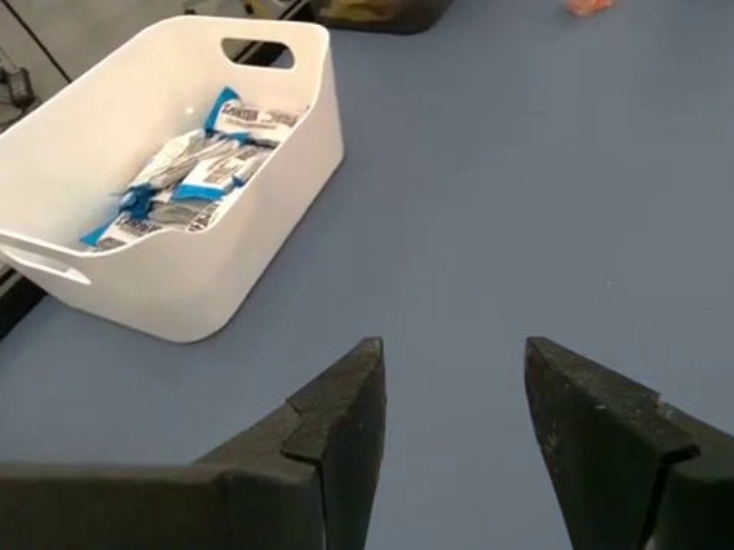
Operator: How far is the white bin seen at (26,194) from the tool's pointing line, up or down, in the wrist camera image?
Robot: 0.8 cm up.
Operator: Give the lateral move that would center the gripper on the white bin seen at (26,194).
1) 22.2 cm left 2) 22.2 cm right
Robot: 1) 22.2 cm left
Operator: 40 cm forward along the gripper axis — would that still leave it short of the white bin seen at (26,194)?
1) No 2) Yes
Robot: 1) No
